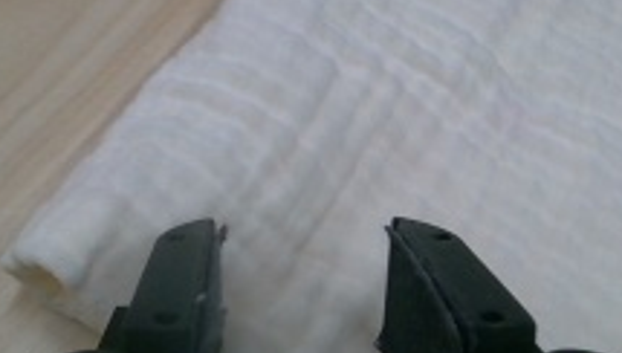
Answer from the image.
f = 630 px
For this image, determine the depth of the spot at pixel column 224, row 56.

0.144 m

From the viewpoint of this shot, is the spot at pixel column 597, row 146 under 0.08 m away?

no

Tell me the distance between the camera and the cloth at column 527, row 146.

0.155 m

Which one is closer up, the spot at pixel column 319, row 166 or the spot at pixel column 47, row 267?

the spot at pixel column 47, row 267

